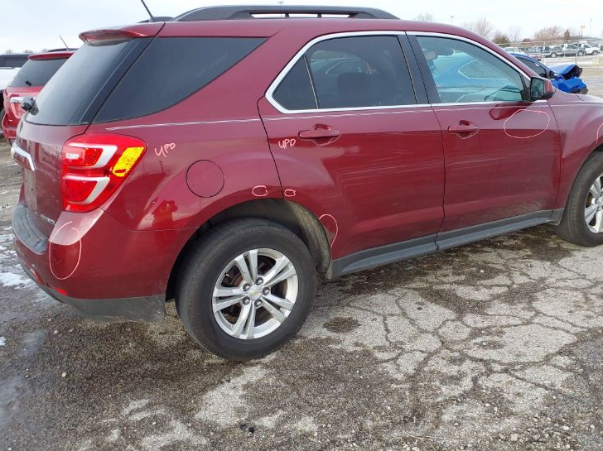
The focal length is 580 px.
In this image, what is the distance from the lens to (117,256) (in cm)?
270

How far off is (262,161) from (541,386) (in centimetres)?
173

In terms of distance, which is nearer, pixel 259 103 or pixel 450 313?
pixel 259 103

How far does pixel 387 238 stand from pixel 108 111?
5.64 ft

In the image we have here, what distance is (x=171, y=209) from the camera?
2.70 meters

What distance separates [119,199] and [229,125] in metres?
0.63

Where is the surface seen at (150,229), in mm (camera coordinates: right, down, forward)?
(-697, 19, 2700)

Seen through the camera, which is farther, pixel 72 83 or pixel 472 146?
pixel 472 146

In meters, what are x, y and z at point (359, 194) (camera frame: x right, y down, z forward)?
(0.32, -0.18, 3.24)

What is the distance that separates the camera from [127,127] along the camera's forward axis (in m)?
2.65

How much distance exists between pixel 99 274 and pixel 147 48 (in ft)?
3.59

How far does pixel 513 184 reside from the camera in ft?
12.8

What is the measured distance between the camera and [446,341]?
10.6 feet

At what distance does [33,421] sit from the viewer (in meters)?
2.71

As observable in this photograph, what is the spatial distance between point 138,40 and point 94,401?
176 cm

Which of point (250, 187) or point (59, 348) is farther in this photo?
point (59, 348)

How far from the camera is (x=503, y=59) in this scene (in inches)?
154

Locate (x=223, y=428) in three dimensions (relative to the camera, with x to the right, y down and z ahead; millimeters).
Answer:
(-346, 900, 2599)

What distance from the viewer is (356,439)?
247cm

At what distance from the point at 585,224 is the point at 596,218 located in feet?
0.60

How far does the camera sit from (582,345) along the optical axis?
3100mm
